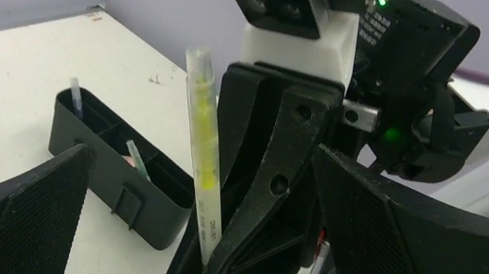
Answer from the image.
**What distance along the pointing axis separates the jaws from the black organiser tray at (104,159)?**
Around 188 mm to go.

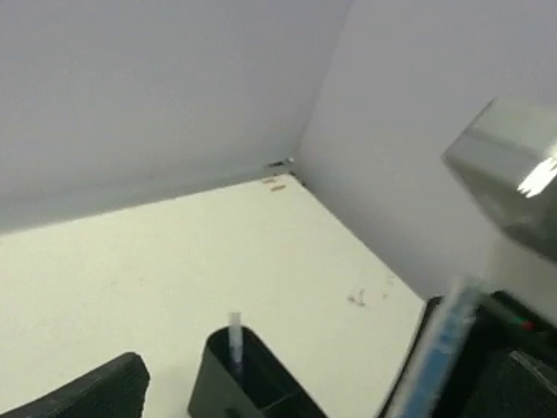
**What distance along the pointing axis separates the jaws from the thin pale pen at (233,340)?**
Around 248 mm to go.

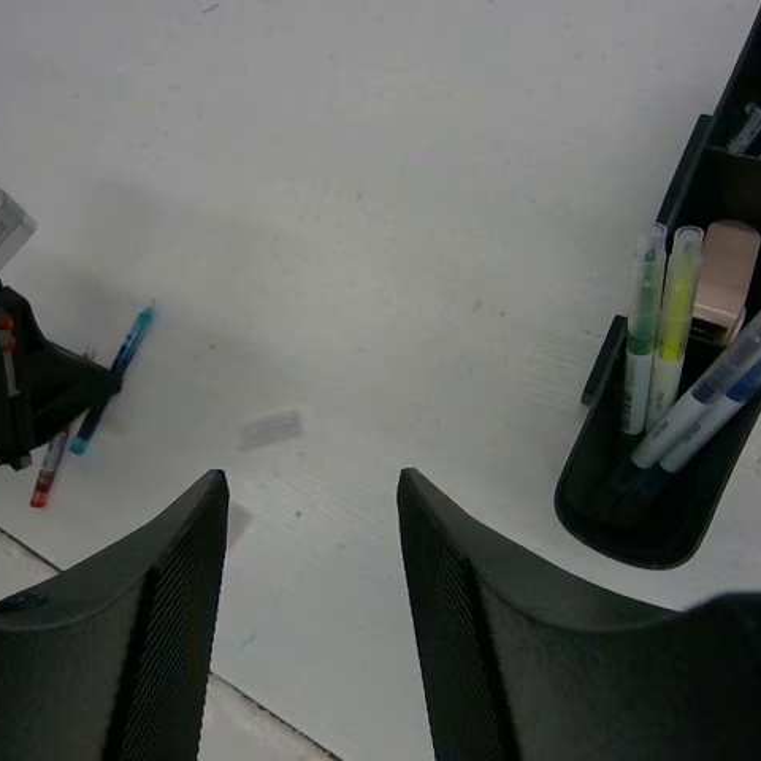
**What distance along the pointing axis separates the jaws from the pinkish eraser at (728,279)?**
Around 114 mm to go.

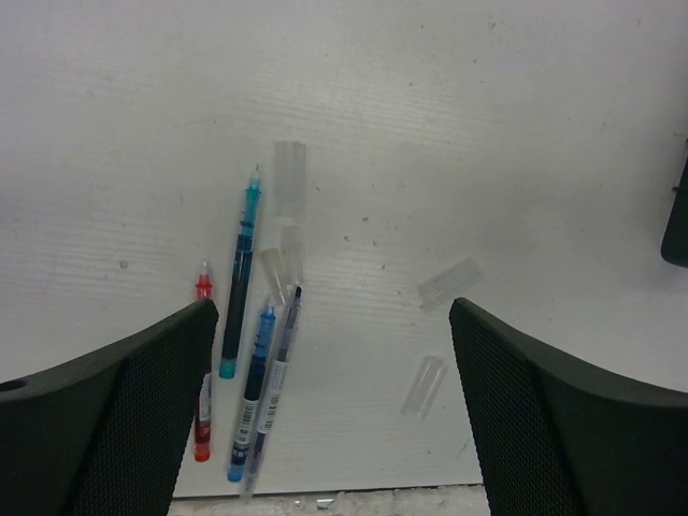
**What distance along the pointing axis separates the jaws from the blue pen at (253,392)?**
Around 27 mm to go.

